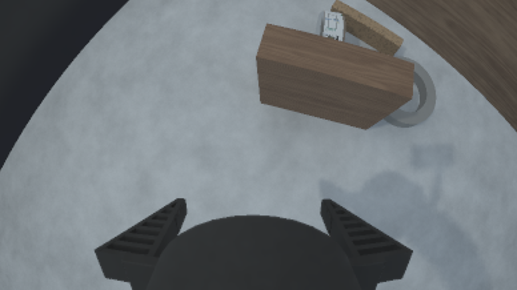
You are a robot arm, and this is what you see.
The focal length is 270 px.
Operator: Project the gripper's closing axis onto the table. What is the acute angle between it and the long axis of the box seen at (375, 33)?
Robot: about 34°
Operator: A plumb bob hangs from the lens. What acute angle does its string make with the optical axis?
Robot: about 10°
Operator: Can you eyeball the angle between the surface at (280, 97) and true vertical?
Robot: about 0°
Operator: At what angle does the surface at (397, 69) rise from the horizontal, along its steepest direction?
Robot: about 0°
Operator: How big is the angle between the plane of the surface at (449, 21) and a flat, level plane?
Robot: about 90°
